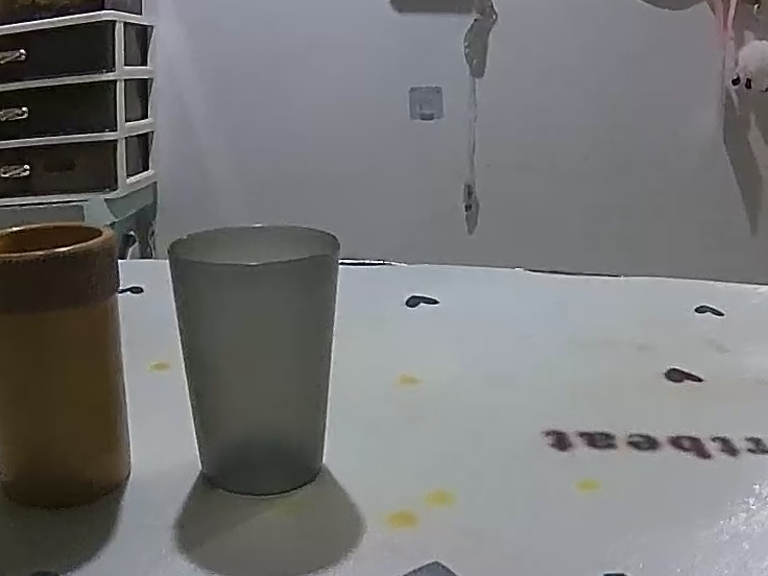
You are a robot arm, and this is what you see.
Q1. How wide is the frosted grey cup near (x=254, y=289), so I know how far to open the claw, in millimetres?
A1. roughly 65 mm

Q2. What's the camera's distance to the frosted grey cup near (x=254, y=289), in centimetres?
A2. roughly 31.4 cm

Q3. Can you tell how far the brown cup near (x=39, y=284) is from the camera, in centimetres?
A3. roughly 30.4 cm

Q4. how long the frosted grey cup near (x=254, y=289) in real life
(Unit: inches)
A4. roughly 4.9 in

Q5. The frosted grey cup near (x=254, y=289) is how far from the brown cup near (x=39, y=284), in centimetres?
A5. roughly 9.0 cm

